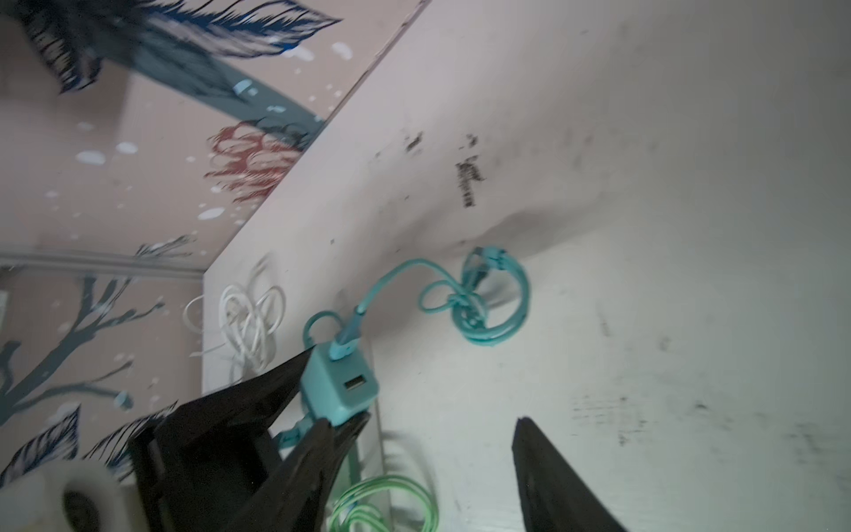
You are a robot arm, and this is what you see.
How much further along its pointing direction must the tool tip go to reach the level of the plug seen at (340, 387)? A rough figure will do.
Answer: ~5 centimeters
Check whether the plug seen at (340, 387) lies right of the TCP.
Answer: nope
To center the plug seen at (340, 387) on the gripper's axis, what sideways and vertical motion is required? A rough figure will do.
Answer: left: 4 centimeters; down: 4 centimeters
